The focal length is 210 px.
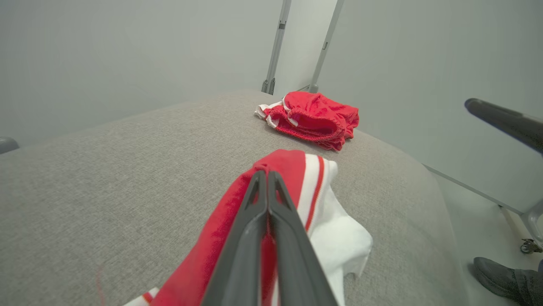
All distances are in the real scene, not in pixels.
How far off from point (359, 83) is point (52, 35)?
111.3 cm

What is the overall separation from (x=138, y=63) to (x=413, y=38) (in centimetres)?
107.2

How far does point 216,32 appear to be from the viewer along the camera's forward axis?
2.282ft

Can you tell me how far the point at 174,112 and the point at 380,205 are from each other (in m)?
0.330

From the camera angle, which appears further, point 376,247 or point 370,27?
point 370,27

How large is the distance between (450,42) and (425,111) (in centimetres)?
29.8

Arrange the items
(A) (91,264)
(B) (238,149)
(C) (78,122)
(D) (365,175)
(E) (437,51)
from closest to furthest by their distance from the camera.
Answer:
(A) (91,264)
(B) (238,149)
(D) (365,175)
(C) (78,122)
(E) (437,51)

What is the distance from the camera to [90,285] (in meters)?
0.120

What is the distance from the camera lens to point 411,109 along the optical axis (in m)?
0.997

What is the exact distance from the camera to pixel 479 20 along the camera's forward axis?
75.7 cm

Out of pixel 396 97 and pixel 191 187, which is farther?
pixel 396 97

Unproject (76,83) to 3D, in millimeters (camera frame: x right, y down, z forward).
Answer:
(-437, -177, 447)

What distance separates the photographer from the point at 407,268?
199 millimetres

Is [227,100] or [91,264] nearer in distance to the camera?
[91,264]

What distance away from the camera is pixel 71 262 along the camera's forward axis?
127 mm

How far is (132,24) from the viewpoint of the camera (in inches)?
18.95

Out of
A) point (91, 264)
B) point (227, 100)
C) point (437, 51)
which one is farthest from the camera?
point (437, 51)

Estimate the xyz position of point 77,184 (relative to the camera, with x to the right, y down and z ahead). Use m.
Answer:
(-0.171, 0.019, 0.178)

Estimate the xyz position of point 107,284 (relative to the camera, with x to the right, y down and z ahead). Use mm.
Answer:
(-100, 75, 123)

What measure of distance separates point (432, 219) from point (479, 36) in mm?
993

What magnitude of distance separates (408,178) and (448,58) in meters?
0.887

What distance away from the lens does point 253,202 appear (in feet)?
0.293

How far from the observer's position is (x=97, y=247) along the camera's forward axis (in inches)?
5.46
